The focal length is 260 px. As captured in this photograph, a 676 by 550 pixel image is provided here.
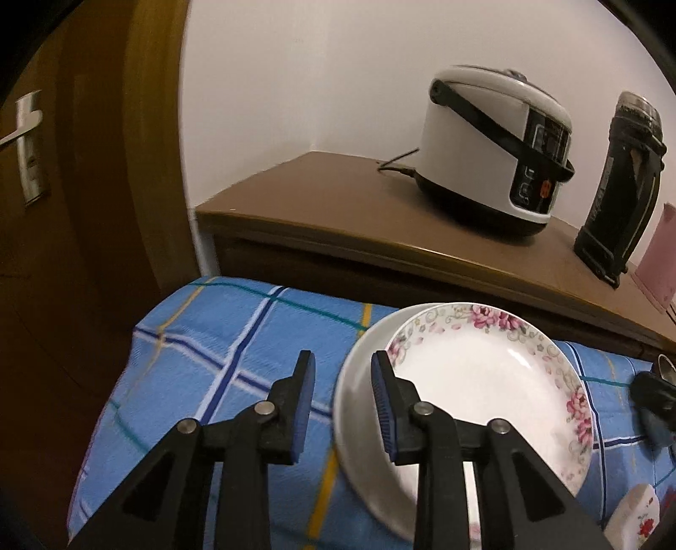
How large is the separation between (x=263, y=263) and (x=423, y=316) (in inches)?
7.16

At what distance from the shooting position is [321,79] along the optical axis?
438 mm

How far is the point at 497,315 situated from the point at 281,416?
0.183 meters

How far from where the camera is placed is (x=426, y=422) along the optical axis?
70mm

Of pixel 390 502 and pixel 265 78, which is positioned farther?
pixel 265 78

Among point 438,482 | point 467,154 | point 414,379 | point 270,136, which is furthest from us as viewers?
point 270,136

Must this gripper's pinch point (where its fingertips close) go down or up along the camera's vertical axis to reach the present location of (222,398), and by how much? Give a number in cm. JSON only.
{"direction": "down", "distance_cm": 3.1}

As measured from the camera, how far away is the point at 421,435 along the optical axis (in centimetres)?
6.9

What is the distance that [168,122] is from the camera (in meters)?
0.155

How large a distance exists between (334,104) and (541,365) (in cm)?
60.1

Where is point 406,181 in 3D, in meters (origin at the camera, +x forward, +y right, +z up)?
(0.403, 0.112, 0.186)

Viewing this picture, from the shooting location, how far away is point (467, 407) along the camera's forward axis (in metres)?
0.145

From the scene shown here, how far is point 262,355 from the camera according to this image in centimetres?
16.8

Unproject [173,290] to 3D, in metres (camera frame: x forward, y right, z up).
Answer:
(0.237, -0.179, 0.001)

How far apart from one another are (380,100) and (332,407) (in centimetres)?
57.9

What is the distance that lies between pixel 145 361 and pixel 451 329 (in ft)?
0.797

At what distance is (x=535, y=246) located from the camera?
27.9 cm

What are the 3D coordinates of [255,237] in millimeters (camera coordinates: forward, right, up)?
(254, -87, 56)

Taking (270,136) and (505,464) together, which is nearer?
(505,464)

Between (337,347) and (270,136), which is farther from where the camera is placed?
(270,136)

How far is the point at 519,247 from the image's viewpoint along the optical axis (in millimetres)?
263

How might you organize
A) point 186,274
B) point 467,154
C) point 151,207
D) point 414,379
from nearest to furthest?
point 414,379 < point 151,207 < point 467,154 < point 186,274

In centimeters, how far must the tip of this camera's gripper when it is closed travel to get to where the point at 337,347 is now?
5.3

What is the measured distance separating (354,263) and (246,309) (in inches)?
4.34

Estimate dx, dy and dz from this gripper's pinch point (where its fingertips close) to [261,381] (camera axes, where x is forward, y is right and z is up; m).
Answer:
(0.023, -0.050, -0.022)

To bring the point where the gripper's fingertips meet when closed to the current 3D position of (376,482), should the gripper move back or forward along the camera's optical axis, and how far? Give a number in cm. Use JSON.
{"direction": "back", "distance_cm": 2.6}

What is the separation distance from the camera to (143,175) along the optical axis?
0.514ft
